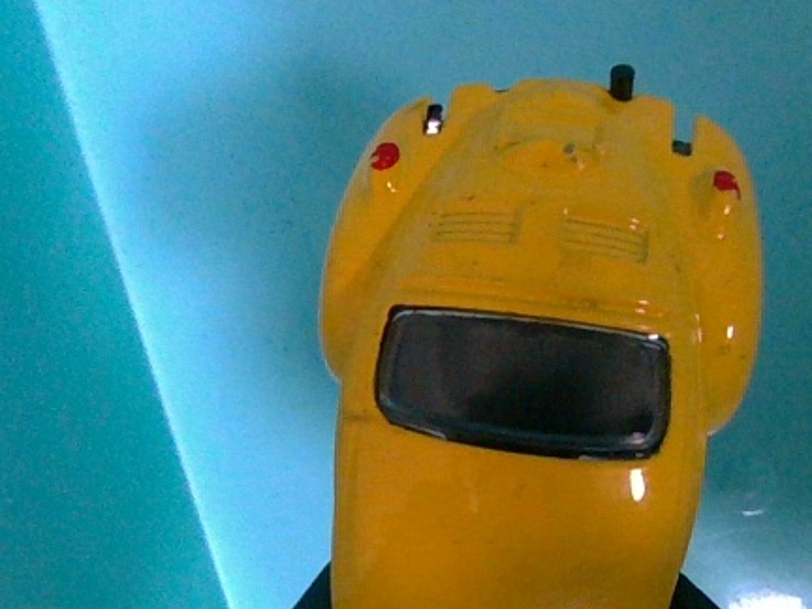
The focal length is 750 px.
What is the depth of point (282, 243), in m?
0.144
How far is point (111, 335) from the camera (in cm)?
15.2
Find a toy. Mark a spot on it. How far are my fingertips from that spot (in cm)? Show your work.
Where the fingertips would meet: pixel (482, 569), depth ≈ 10.2 cm
Toy: pixel (540, 292), depth ≈ 6.9 cm
Forward = object depth - fingertip depth = 6.9 - 10.2 = -3.3 cm
Right of the fingertips ≈ 0.2 cm
Down from the fingertips ≈ -3.2 cm
Total distance = √(forward² + right² + down²) = √((-3.3)² + 0.2² + (-3.2)²) = 4.6 cm
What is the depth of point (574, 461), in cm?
6.8
